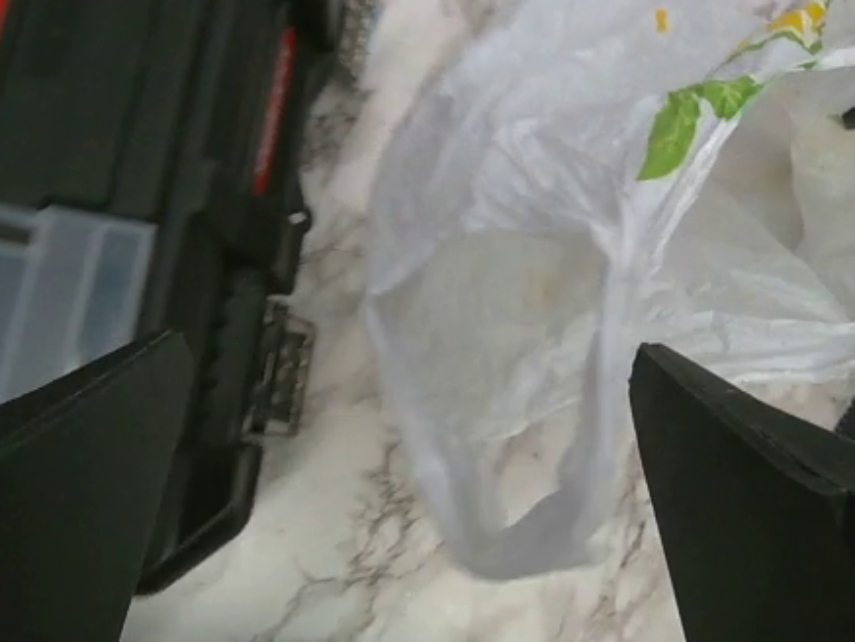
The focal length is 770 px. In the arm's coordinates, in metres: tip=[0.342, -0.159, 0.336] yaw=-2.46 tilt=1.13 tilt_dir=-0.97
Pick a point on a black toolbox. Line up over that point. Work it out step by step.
Black toolbox: pixel (73, 12)
Going straight down, the gripper lands at: (340, 428)
Error right in the image ≈ -0.102 m
Error up in the image ≈ 0.131 m
Image right, in the arm's axes = (cos(yaw), sin(yaw)) = (cos(-2.46), sin(-2.46)) = (-0.777, -0.630)
Image up, in the arm's axes = (-sin(yaw), cos(yaw)) = (0.630, -0.777)
Move = error right × image right + error up × image up = -0.102 × (-0.777, -0.630) + 0.131 × (0.630, -0.777) = (0.162, -0.038) m
Goal = tip + move = (0.342, -0.159) + (0.162, -0.038) = (0.504, -0.197) m
Length of the move = √(0.162² + (-0.038)²) = 0.166 m
Lined up before the move (within 0.02 m)? 0.166 ≥ 0.02, so no
